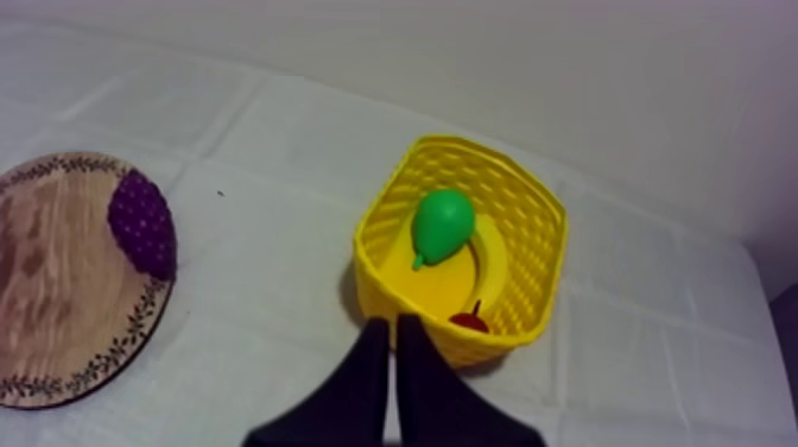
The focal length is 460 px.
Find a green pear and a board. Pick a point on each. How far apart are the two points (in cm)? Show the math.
Green pear: at (439, 227), depth ≈ 46.7 cm
Board: at (52, 291), depth ≈ 34.5 cm
Difference across the image ≈ 38.1 cm
Depth difference = 46.7 - 34.5 = 12.2 cm
Straight-line distance = √(difference across the image² + depth difference²) = √(38.1² + 12.2²) = 40.0 cm
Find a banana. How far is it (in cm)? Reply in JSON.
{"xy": [487, 260], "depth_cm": 48.1}
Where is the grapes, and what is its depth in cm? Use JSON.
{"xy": [143, 221], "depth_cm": 36.4}
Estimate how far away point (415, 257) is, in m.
0.487
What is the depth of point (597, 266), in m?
0.558
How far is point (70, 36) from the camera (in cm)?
56.7
